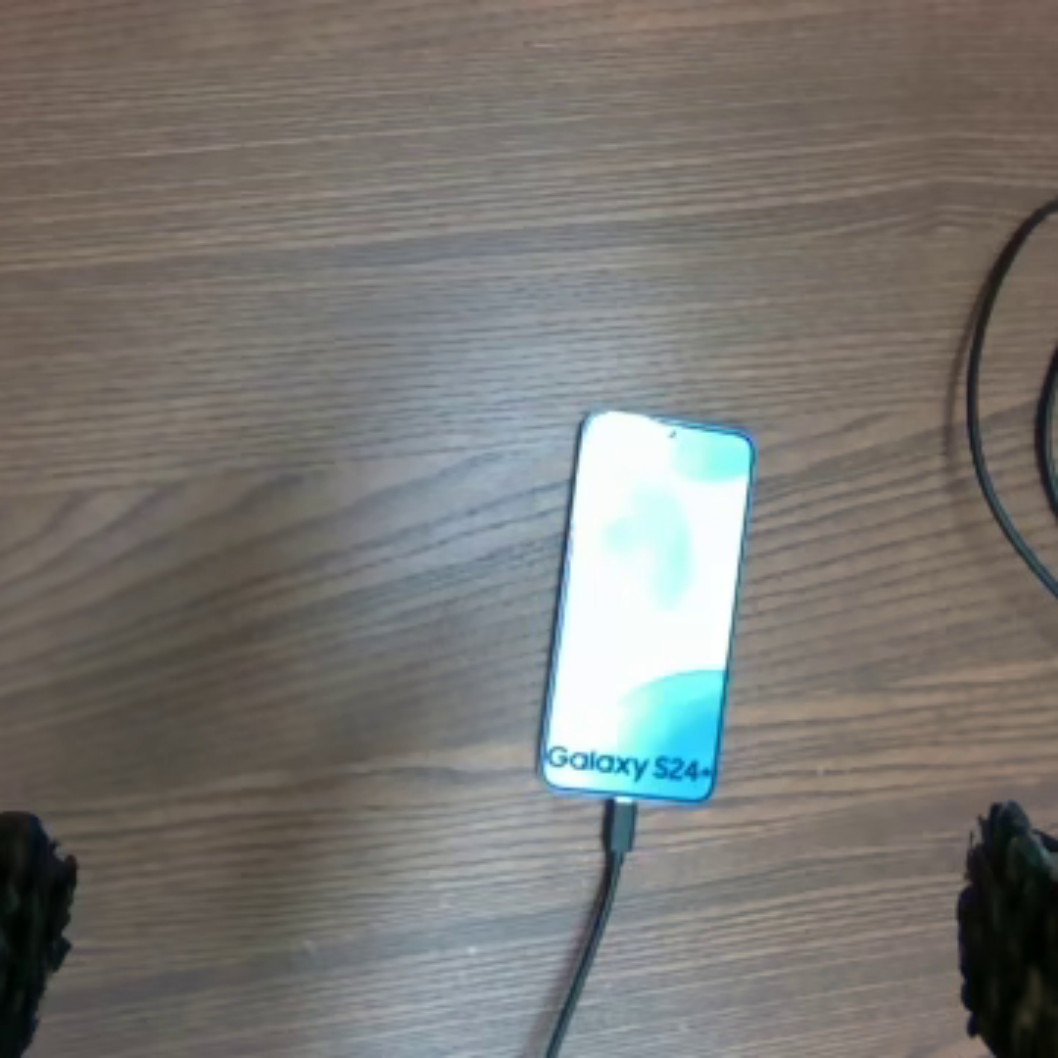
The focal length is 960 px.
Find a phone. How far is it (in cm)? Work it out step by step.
Pixel: (662, 471)
Opposite edges: (625, 795), (670, 422)
Span in the image = √((670 - 625)² + (795 - 422)²) = 376 px
Physical span ≈ 15.7 cm
Depth = focal length × physical span / span in the image = 960 × 15.7 / 376 = 40.1 cm
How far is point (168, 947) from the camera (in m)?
0.377
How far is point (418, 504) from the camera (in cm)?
39.5
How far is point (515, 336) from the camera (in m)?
0.403
